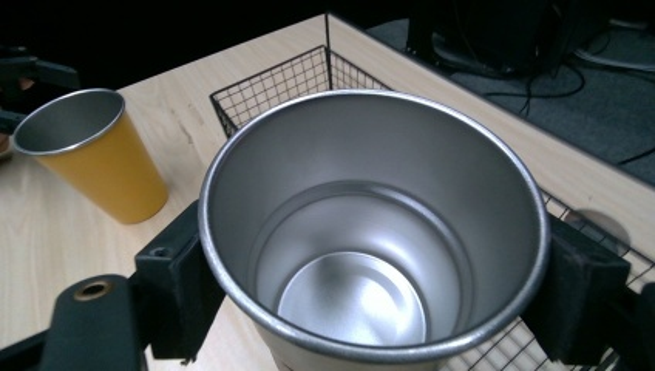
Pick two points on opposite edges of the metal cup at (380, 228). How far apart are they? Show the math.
Real size ≈ 6.6 cm
Edges: (201, 232), (547, 226)
Size in pixels = √((547 − 201)² + (232 − 226)²) = 346 px
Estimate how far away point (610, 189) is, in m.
0.317
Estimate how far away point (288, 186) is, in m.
0.099
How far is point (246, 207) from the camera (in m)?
0.087
